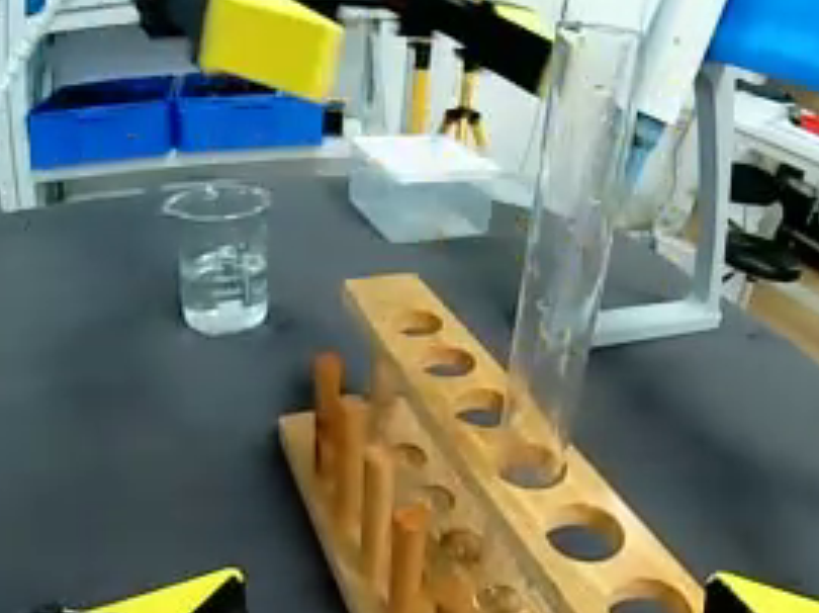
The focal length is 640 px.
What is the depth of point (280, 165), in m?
1.990
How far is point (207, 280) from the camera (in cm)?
36.8
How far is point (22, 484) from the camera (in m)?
0.252
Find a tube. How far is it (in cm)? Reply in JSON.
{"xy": [583, 116], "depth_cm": 13.8}
